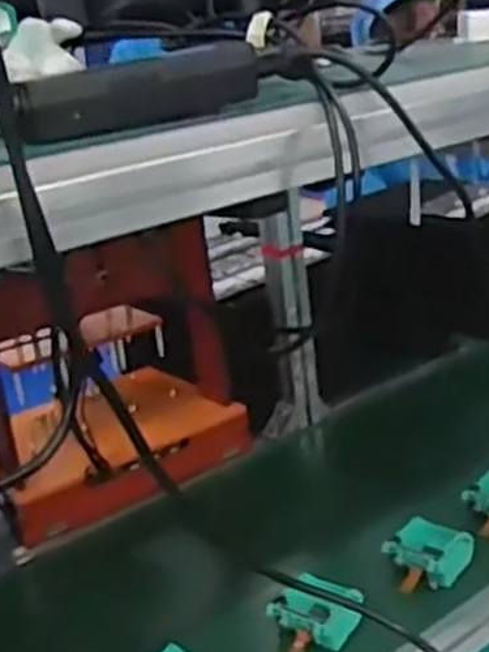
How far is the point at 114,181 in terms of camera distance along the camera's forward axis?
566 millimetres

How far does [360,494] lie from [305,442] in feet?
0.403

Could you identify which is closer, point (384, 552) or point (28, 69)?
point (28, 69)

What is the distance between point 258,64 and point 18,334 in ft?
1.787

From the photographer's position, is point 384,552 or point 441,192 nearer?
point 384,552

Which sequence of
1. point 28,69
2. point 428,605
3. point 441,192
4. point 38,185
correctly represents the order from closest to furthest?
1. point 38,185
2. point 28,69
3. point 428,605
4. point 441,192

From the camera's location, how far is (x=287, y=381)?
128.9 centimetres

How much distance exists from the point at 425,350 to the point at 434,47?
1.867 ft

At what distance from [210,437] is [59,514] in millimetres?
302

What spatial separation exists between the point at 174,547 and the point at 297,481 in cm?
34.1

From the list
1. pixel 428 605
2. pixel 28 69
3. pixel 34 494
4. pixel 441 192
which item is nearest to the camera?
pixel 28 69

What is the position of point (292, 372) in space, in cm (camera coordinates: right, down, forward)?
(6.7, 6.3, 127.8)

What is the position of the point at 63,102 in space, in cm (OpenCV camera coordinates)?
(-10.9, -13.4, 56.2)

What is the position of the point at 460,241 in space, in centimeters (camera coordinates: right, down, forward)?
(34.6, -13.4, 148.2)

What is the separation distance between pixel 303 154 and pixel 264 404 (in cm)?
66.9

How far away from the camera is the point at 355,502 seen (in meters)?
1.317

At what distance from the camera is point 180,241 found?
1.142 metres

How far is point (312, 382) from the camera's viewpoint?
4.205 ft

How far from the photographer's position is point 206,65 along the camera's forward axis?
1.945 ft

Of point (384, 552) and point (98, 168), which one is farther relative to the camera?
point (384, 552)

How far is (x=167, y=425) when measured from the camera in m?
1.288

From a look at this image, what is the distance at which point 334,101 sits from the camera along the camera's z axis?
63.9 centimetres

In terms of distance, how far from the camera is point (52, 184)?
0.517 meters
